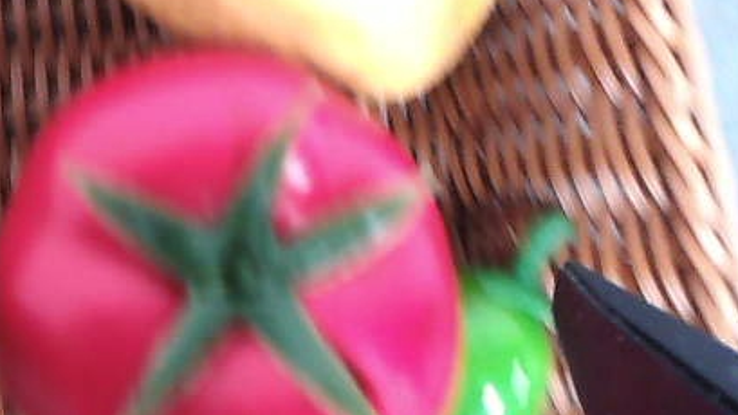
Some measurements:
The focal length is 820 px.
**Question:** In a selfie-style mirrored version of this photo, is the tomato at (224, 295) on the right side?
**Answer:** yes

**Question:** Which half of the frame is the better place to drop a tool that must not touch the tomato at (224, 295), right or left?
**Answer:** right

